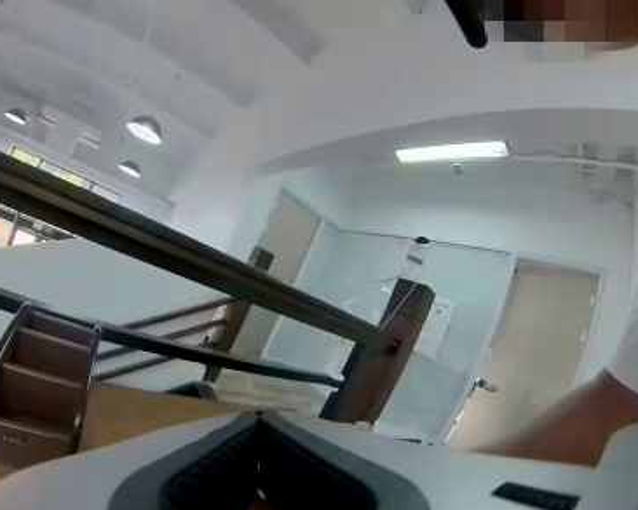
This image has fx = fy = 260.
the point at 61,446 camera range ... 0.13 m.
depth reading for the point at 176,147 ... 5.29 m.
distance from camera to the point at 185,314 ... 1.86 m.
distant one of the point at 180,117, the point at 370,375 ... The point at 180,117.
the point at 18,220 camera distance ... 3.88 m.
